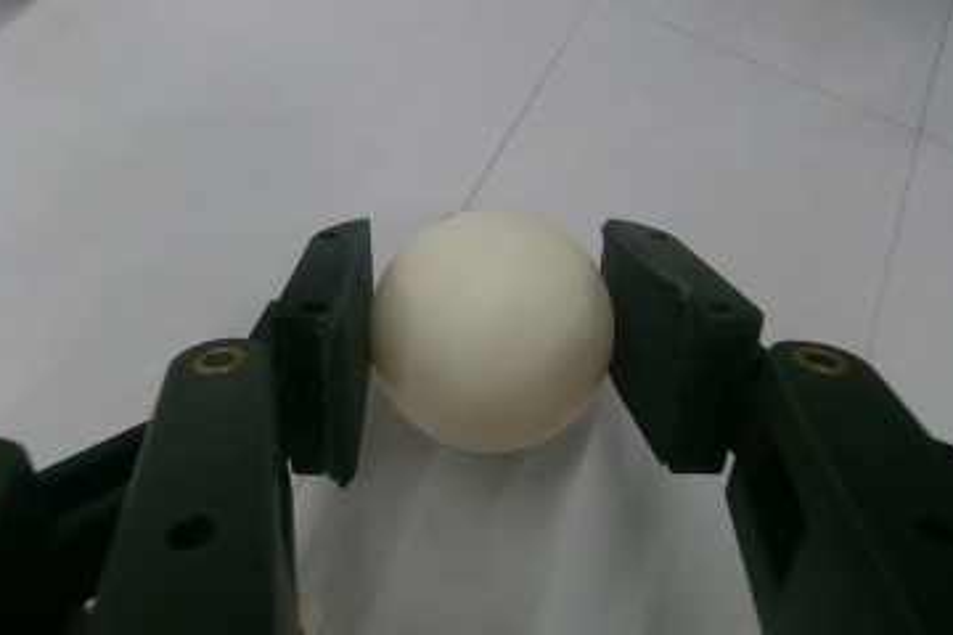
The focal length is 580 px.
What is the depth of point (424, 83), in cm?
14.2
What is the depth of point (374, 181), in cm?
13.0
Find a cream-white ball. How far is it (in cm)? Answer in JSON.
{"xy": [493, 329], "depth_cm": 8.4}
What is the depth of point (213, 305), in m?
0.115
